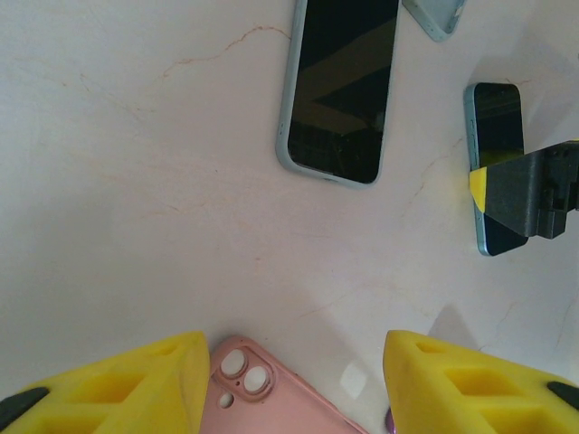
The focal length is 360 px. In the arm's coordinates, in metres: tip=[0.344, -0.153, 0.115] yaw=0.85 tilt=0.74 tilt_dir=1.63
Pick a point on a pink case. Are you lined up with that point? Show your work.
Pink case: at (264, 400)
Going straight down, the gripper lands at: (188, 295)
Error right in the picture ≈ 0.041 m
Error up in the picture ≈ -0.061 m
Picture right, in the arm's axes = (cos(yaw), sin(yaw)) = (cos(0.85), sin(0.85)) = (0.660, 0.751)
Picture up, in the arm's axes = (-sin(yaw), cos(yaw)) = (-0.751, 0.660)
Move = error right × picture right + error up × picture up = 0.041 × (0.660, 0.751) + (-0.061) × (-0.751, 0.660) = (0.073, -0.009) m
Target = tip + move = (0.344, -0.153) + (0.073, -0.009) = (0.417, -0.162) m
Length of the move = √(0.073² + (-0.009)²) = 0.074 m
Lined up (within 0.02 m)? 0.074 ≥ 0.02, so no
